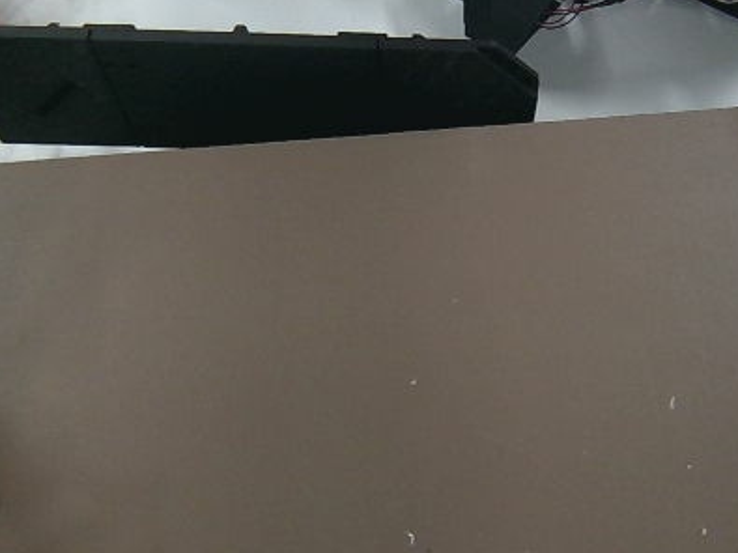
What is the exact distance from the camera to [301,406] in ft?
1.616

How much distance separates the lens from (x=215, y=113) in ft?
2.013

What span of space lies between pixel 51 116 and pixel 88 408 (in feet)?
0.782

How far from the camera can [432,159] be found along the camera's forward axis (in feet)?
1.849

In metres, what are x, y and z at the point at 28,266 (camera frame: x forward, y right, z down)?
(0.543, -0.205, -0.006)

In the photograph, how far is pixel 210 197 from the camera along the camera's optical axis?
55.9 cm

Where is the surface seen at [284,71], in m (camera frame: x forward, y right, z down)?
(0.570, -0.054, -0.133)

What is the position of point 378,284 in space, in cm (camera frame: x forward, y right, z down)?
(52.5, 0.6, 0.5)

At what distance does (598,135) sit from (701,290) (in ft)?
0.411

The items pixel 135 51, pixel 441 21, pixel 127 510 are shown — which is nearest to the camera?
pixel 127 510

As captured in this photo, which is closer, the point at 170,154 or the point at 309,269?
the point at 309,269

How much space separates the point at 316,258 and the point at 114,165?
0.492 feet

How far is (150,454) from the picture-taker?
1.593 ft

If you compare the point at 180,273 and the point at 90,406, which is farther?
the point at 180,273

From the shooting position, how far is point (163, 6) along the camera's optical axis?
0.772m

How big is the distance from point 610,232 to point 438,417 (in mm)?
161

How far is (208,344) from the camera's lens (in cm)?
51.3

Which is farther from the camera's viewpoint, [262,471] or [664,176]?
[664,176]

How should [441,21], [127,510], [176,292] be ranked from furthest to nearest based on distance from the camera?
[441,21] > [176,292] > [127,510]

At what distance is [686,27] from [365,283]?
0.414 meters

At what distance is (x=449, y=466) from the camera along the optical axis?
0.473 m

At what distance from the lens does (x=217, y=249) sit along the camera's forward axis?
0.542 meters

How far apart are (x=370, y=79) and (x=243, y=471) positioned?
0.262 m
